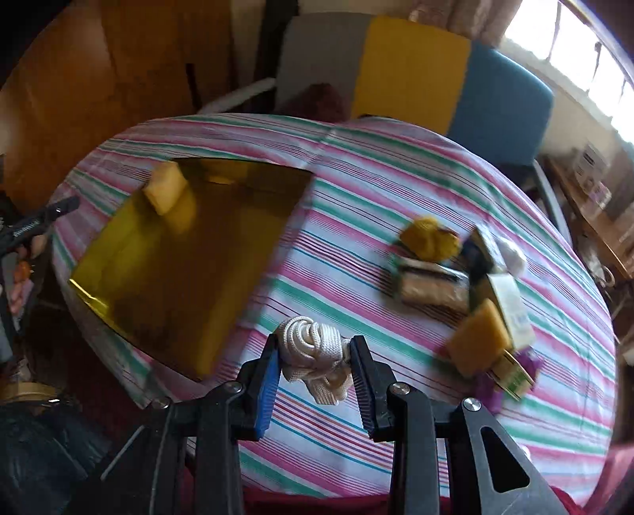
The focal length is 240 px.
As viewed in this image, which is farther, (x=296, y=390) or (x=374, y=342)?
(x=374, y=342)

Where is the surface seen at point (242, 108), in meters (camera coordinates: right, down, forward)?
(-0.316, -0.727, 0.837)

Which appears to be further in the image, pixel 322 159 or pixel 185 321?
pixel 322 159

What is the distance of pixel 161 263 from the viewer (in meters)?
0.323

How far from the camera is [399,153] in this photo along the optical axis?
17.13 inches

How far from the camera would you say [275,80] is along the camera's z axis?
82.1 cm

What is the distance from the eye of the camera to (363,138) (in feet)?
1.528

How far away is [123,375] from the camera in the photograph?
235 mm

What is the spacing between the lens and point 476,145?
2.217 ft

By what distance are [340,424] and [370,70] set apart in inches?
41.23

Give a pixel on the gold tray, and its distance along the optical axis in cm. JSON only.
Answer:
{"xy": [178, 258], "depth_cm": 32.8}

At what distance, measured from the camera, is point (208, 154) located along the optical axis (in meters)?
0.470

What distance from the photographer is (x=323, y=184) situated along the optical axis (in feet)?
1.355

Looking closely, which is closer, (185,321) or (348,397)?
(348,397)

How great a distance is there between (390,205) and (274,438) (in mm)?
387

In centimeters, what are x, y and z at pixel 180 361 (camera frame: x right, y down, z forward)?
(-16.5, 10.4, 25.3)

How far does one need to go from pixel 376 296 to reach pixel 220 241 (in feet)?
0.780

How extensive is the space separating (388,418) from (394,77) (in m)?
1.008
